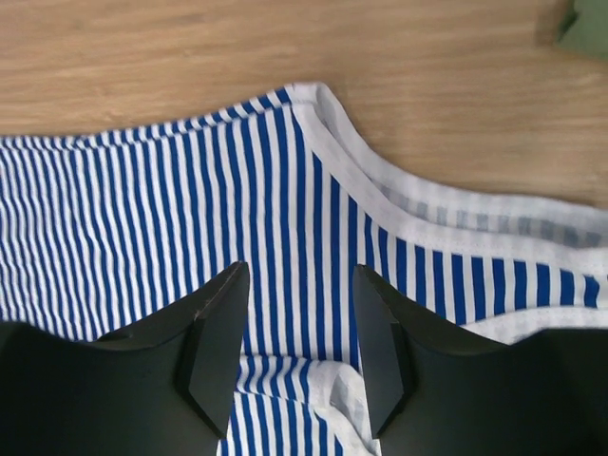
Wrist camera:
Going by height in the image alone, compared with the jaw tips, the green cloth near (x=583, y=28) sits higher.
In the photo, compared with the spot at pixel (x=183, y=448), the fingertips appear higher.
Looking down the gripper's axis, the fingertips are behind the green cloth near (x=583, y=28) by 7.5 cm.
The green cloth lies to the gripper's right.
